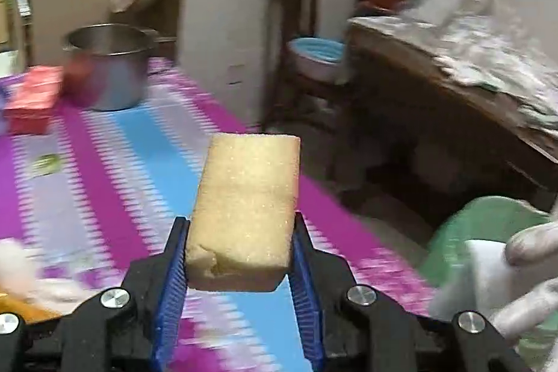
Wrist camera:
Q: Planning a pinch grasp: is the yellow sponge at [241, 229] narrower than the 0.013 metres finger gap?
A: no
